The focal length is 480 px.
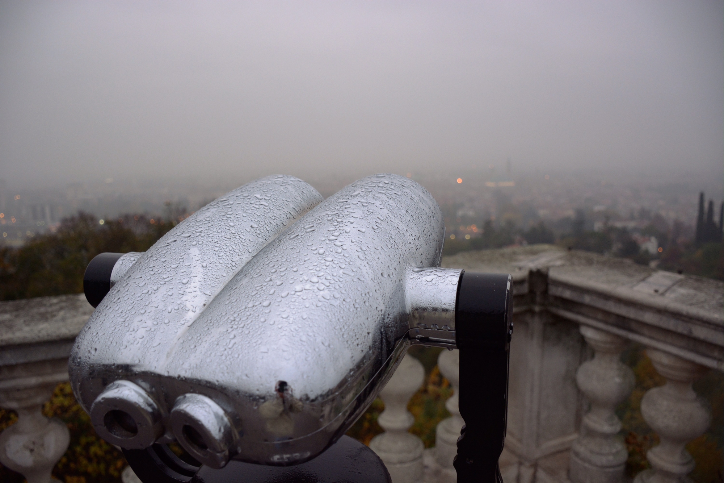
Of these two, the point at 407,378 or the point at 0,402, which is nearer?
the point at 0,402

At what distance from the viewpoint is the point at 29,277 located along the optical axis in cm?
633

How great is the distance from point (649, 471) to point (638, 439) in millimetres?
1149

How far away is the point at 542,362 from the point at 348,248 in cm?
169

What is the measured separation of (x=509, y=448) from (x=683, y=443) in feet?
2.40

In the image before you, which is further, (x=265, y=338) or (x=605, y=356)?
(x=605, y=356)

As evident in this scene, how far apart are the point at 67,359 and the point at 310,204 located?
101cm

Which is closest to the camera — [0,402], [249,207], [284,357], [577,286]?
[284,357]

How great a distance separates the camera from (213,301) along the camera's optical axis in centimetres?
69

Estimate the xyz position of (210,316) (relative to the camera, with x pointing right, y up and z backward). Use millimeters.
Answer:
(-203, -101, -640)

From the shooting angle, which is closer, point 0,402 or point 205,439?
point 205,439

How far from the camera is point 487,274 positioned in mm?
786

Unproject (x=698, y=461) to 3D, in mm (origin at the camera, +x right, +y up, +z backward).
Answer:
(1697, -1107, -2412)

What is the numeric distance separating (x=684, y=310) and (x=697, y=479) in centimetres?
101

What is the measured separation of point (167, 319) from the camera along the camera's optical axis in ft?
2.15

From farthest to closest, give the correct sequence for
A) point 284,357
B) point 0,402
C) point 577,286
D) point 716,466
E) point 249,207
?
1. point 716,466
2. point 577,286
3. point 0,402
4. point 249,207
5. point 284,357

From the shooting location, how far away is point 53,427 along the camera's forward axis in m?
1.58

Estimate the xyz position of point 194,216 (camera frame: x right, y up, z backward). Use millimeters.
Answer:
(-314, 46, -898)

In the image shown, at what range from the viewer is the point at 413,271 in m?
0.78

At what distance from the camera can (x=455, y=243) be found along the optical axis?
2697 mm

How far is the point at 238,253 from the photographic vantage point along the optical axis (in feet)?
2.64

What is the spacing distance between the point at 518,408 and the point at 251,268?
182cm

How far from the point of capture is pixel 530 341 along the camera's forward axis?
2076 millimetres
